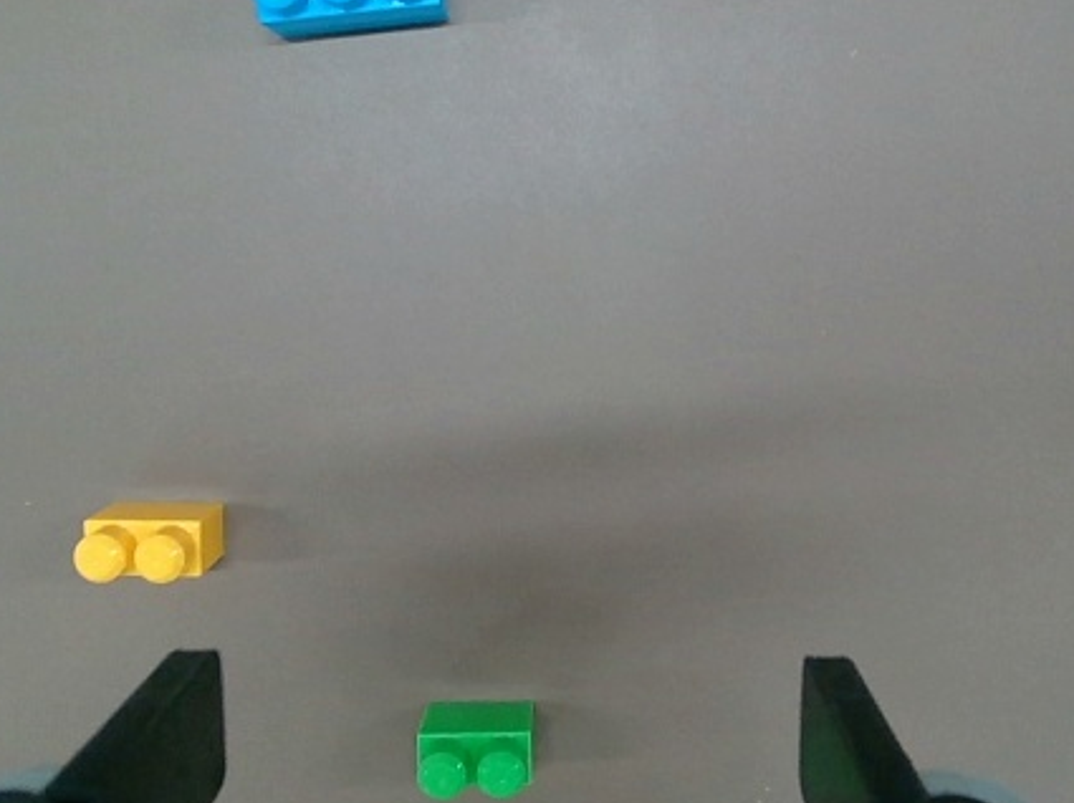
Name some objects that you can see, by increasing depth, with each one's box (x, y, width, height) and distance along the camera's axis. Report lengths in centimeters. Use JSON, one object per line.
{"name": "yellow toy brick", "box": [73, 503, 152, 80], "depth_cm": 50.7}
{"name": "green toy brick", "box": [417, 702, 119, 98], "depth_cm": 53.1}

